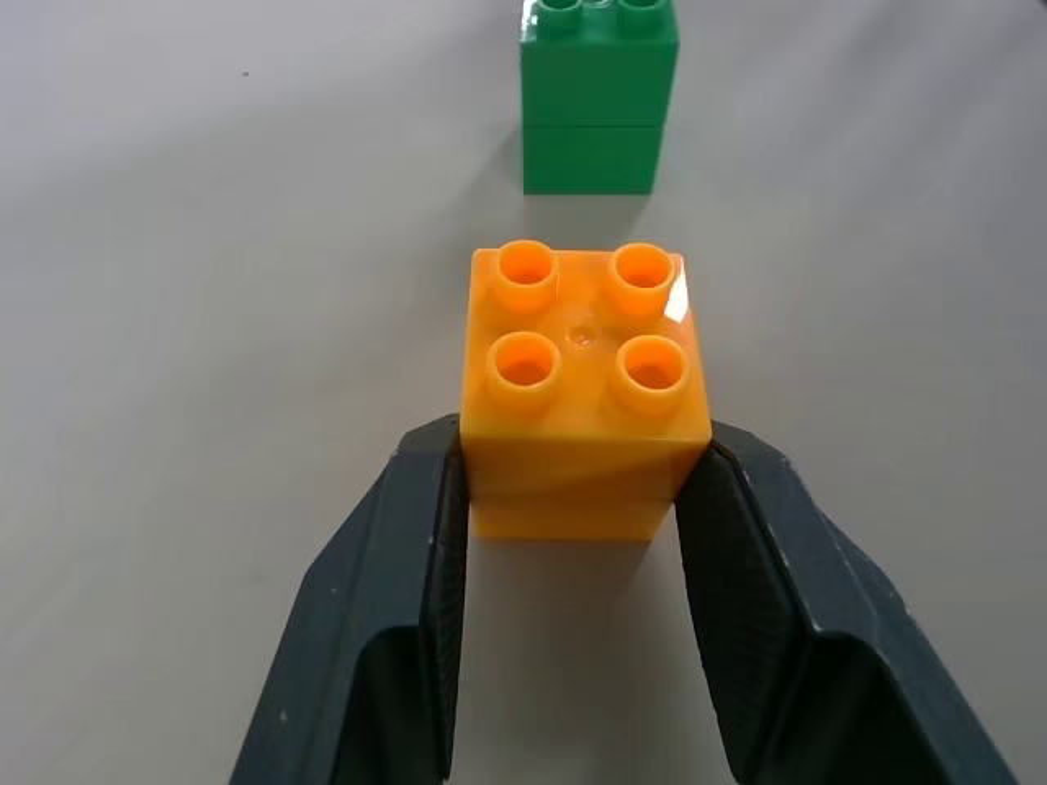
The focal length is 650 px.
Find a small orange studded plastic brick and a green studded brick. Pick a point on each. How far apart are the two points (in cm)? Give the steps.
Small orange studded plastic brick: at (584, 385), depth ≈ 8.5 cm
Green studded brick: at (597, 98), depth ≈ 13.5 cm
Offset across the image ≈ 6.2 cm
Depth offset = 13.5 − 8.5 = 5.0 cm
Distance = √(offset across the image² + depth offset²) = √(6.2² + 5.0²) = 8.0 cm
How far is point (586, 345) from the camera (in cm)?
8.9
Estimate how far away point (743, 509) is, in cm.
7.3
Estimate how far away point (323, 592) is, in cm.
6.3
